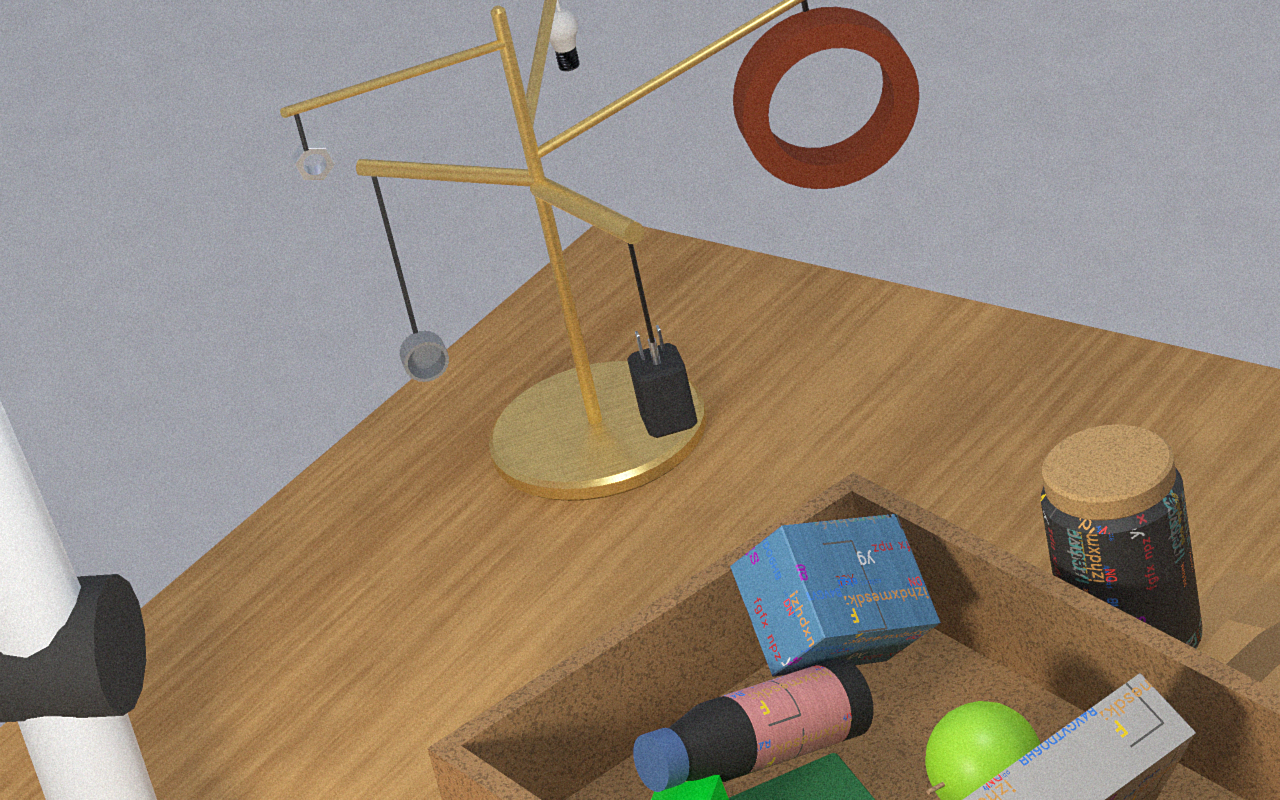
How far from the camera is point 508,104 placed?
3930 millimetres

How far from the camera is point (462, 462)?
7.444 ft

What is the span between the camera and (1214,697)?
6.053 feet

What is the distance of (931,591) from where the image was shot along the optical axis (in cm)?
201.7

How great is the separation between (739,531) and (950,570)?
0.196 meters

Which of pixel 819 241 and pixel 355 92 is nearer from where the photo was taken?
pixel 355 92

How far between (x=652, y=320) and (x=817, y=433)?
0.615 ft

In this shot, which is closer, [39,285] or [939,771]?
[939,771]

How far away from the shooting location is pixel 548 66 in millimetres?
3984

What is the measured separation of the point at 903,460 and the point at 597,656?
307 millimetres

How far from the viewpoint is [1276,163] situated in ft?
11.595

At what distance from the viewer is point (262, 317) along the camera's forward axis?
365.8cm

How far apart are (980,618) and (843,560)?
0.104 meters

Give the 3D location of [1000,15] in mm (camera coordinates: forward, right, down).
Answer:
(3885, 380, -405)

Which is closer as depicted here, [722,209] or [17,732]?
[17,732]

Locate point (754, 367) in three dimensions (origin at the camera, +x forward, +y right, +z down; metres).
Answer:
(2.295, 0.071, -0.020)

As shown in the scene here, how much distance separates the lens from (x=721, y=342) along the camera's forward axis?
2.326 m
